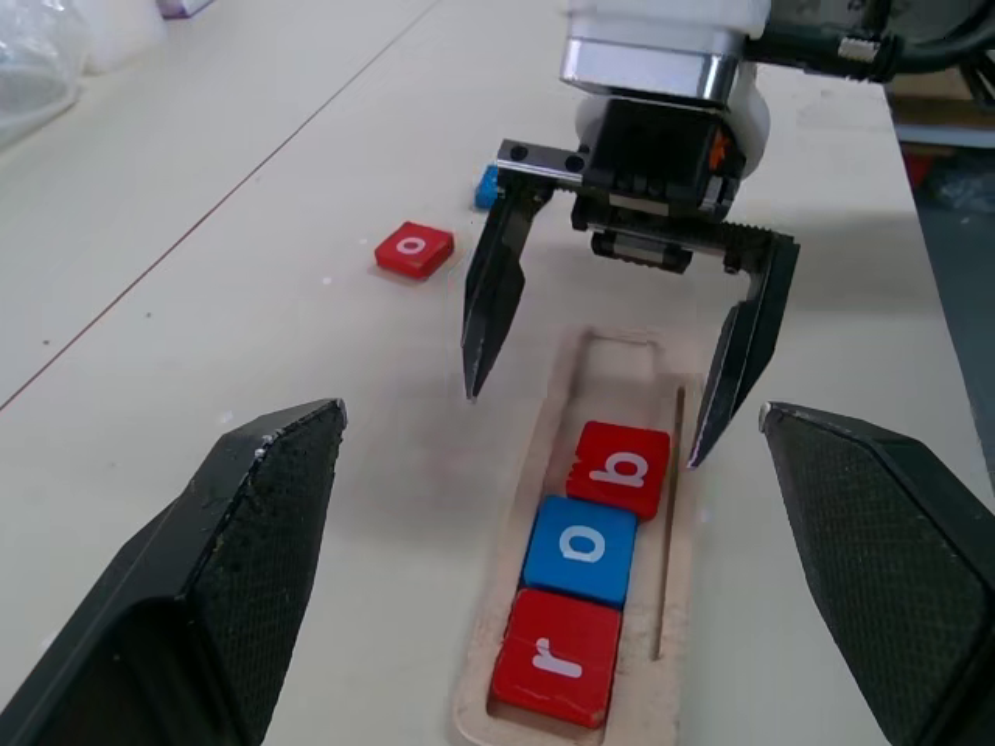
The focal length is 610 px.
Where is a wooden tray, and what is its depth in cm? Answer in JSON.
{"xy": [613, 376], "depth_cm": 24.6}
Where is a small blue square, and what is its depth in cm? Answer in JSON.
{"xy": [582, 544], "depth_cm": 19.2}
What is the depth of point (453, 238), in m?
0.30
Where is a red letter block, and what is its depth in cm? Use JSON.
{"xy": [619, 470], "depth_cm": 20.8}
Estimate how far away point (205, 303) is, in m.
0.29
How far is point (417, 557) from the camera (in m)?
0.20
